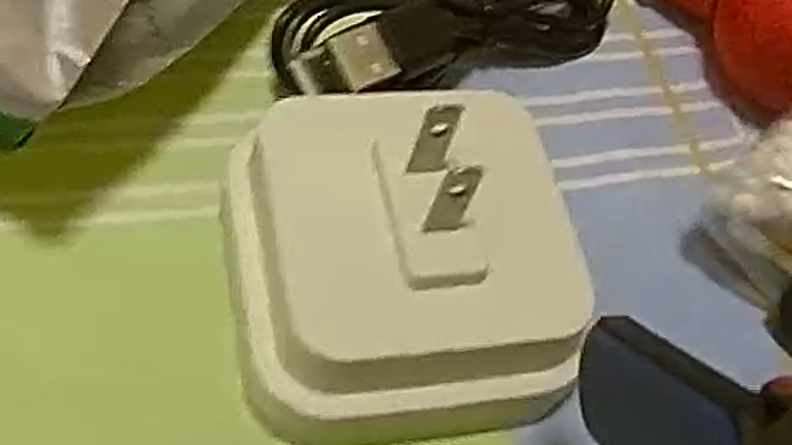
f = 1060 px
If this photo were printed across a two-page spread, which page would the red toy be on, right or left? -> right
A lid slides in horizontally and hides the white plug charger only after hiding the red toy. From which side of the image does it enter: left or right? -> right
